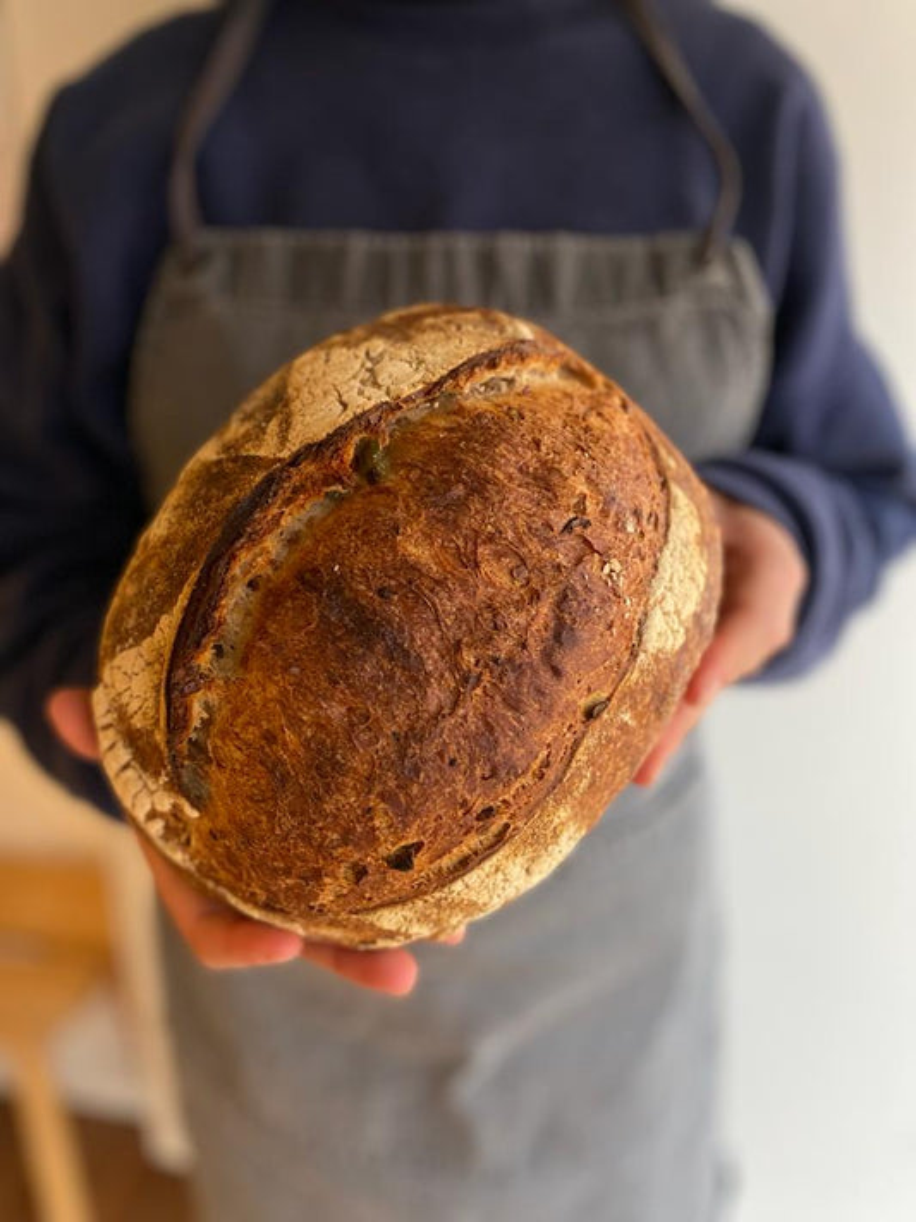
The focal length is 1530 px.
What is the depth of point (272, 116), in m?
0.752
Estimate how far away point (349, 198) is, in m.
0.746
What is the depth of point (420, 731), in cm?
51.2
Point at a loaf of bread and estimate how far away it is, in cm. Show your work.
Pixel: (403, 629)
Edges: (196, 877), (609, 382)
Apparent size = √((609 − 196)² + (877 − 382)²) = 645 px
Real size ≈ 22.5 cm
Distance from the camera = focal length × real size ÷ apparent size = 1530 × 22.5 ÷ 645 = 53.4 cm
